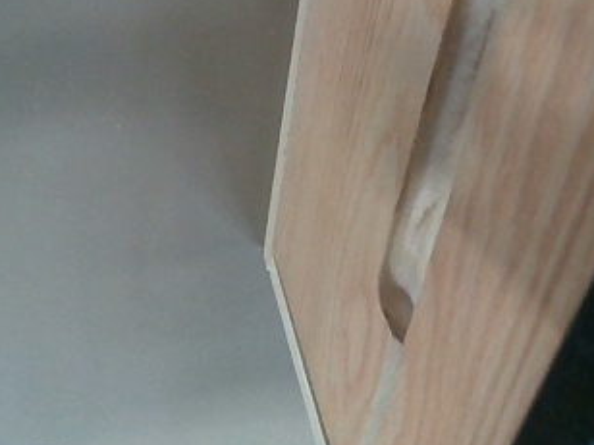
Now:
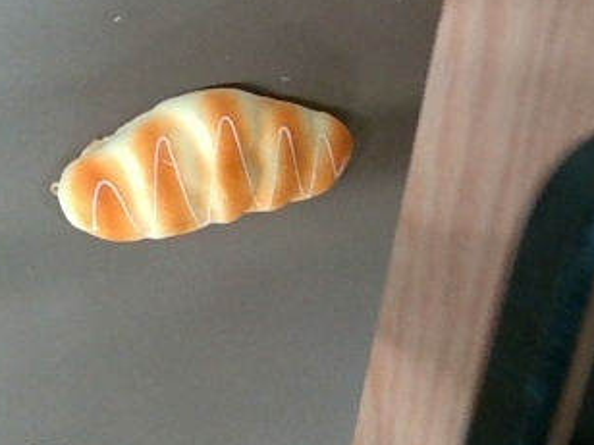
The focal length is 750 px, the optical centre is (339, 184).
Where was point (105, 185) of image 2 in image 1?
out of view
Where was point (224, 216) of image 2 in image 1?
out of view
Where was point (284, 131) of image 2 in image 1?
out of view
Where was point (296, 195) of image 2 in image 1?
out of view
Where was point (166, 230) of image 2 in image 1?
out of view
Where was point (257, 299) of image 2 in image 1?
out of view
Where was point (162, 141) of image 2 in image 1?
out of view
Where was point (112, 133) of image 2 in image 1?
out of view
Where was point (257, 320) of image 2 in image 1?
out of view
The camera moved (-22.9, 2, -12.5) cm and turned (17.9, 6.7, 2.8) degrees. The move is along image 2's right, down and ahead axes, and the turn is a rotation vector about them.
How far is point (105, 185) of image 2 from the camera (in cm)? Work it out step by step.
Same point in image 1: out of view, so can't triangulate
Estimated depth: about 31.2 cm
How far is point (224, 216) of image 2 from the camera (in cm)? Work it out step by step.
Same point in image 1: out of view, so can't triangulate
Estimated depth: about 33.7 cm
